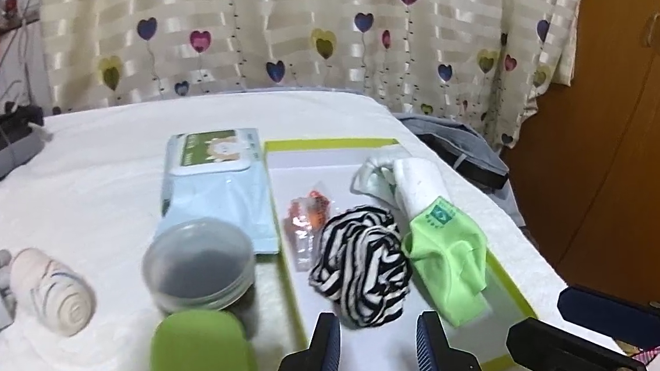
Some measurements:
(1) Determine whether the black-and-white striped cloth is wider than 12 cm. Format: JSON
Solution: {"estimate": false}
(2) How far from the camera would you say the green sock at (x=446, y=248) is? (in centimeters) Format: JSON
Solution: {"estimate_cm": 25.9}
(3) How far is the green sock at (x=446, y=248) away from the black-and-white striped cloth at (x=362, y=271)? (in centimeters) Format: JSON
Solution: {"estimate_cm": 6.9}
